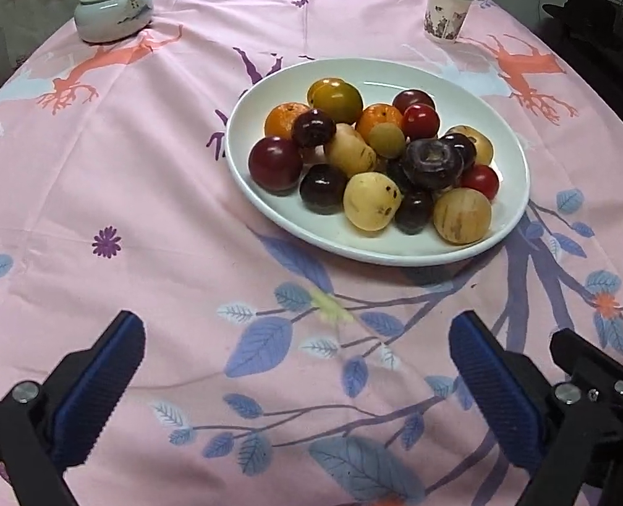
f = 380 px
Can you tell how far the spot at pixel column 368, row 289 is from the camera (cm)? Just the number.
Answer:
25.0
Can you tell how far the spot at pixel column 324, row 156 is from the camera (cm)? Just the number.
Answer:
28.9
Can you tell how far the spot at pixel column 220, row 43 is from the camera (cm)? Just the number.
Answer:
43.3
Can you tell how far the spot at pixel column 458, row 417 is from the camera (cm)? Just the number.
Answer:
19.7
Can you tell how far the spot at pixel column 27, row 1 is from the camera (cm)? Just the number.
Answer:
83.8
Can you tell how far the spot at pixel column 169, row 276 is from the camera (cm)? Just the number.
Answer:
24.7
